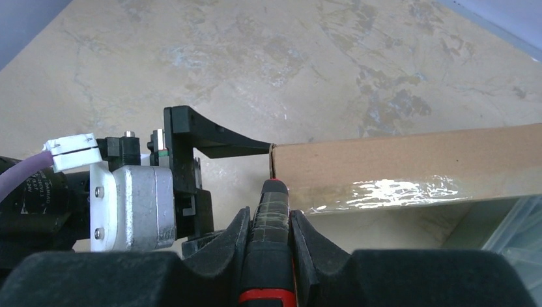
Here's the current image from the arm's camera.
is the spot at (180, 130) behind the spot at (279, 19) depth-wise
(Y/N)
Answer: N
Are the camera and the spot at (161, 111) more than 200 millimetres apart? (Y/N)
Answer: Y
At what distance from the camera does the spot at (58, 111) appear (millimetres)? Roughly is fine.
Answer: 450 millimetres
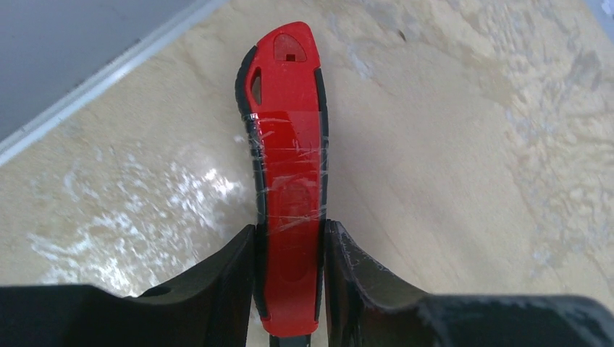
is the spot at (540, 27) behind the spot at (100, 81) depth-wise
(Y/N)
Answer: Y
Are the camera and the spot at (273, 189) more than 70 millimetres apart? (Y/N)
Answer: Y
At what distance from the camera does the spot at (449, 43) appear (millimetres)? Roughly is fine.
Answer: 170 millimetres
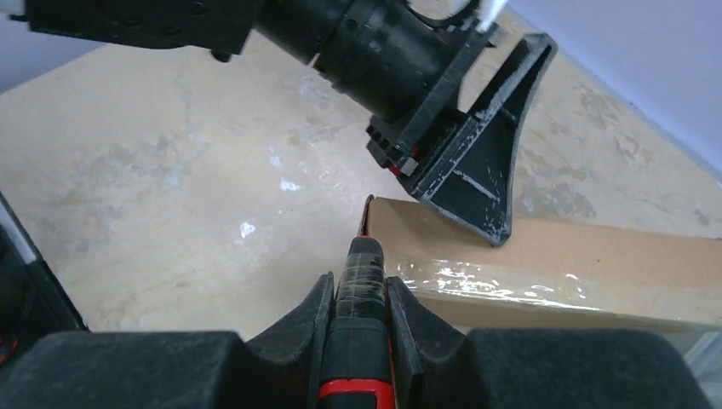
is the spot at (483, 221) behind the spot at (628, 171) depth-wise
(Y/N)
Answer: N
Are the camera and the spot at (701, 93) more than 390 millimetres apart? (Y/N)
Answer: Y
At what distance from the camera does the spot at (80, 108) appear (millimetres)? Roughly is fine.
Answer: 456 millimetres
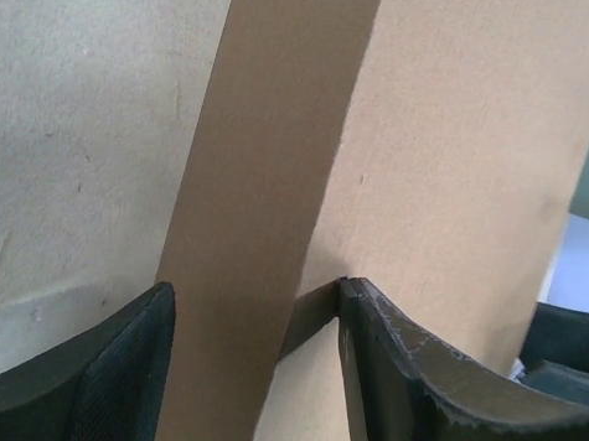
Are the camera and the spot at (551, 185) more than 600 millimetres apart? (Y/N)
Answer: N
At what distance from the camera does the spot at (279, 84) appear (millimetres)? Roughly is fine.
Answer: 144 millimetres
